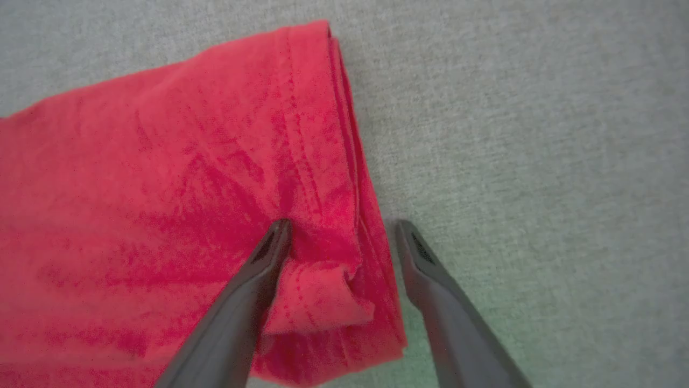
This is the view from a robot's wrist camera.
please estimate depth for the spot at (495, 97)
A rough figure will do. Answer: 9 centimeters
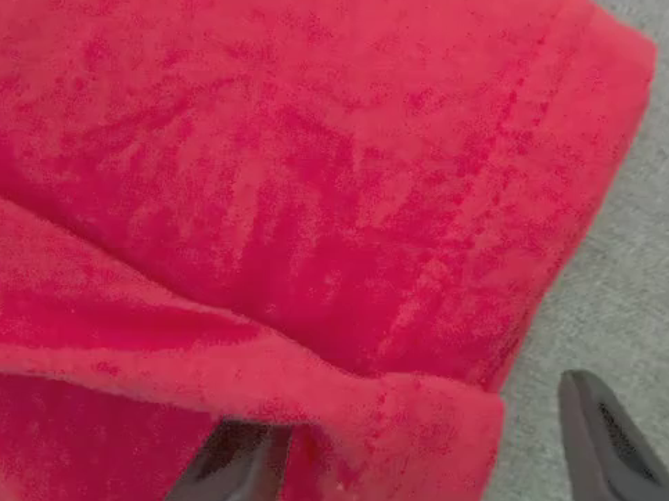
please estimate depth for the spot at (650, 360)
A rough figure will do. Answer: 12 centimeters
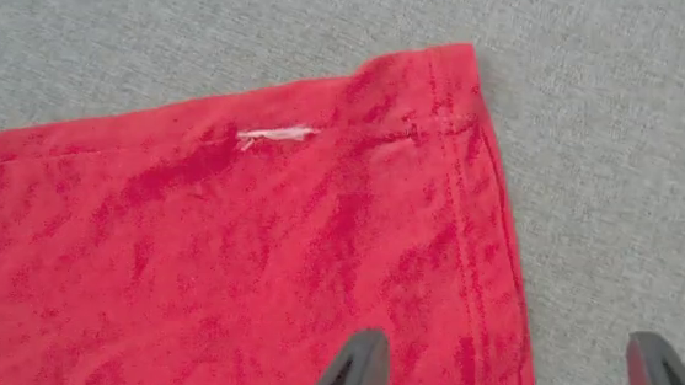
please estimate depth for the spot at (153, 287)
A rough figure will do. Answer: 24 centimeters
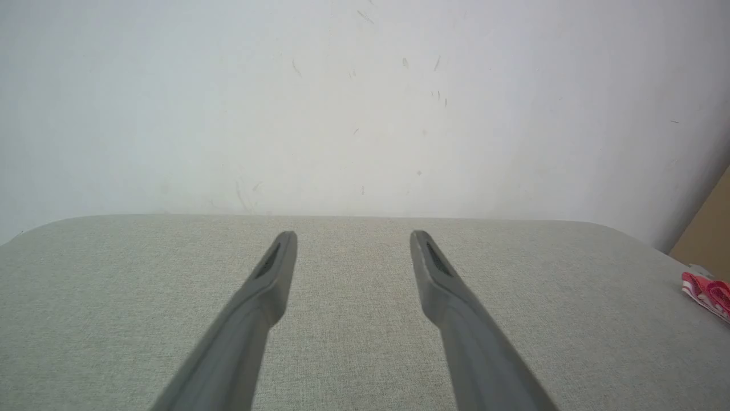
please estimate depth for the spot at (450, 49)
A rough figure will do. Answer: 51 centimeters
